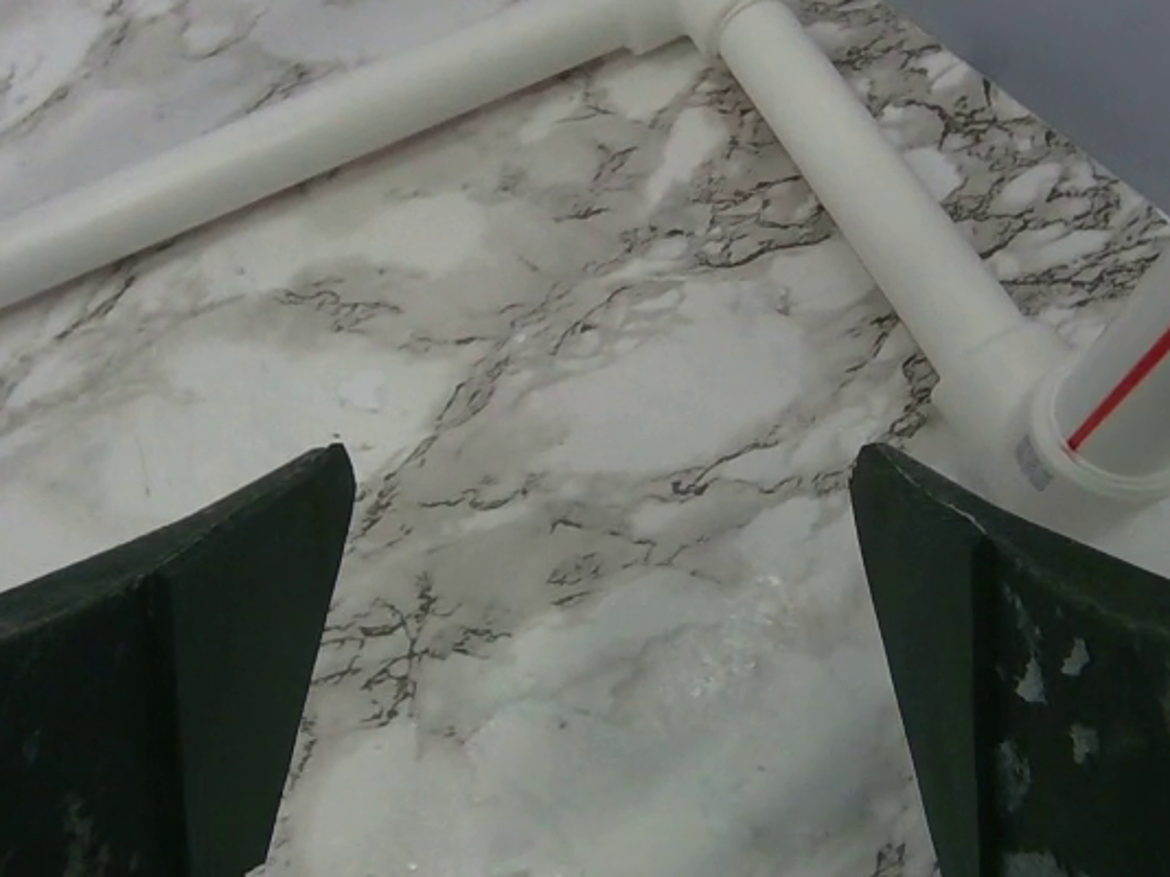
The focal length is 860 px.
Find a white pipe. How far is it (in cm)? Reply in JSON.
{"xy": [564, 27], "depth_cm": 27.4}
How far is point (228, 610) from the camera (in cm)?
10.5
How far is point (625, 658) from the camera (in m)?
0.211
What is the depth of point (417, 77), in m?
0.268
